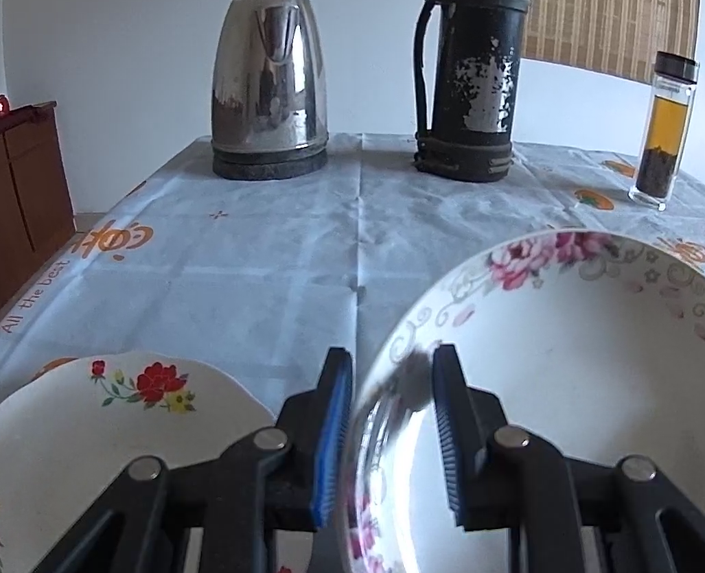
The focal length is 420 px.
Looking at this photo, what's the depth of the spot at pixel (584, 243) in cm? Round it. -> 14 cm
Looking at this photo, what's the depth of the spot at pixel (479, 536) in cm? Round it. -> 11 cm
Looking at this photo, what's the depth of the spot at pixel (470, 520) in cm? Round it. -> 7 cm
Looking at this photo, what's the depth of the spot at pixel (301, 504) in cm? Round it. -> 7 cm
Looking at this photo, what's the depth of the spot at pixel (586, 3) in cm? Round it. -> 132 cm
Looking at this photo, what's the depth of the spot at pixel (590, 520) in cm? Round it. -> 6 cm
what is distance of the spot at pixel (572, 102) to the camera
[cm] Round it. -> 159 cm
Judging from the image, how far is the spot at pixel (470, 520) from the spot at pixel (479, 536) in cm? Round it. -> 5 cm
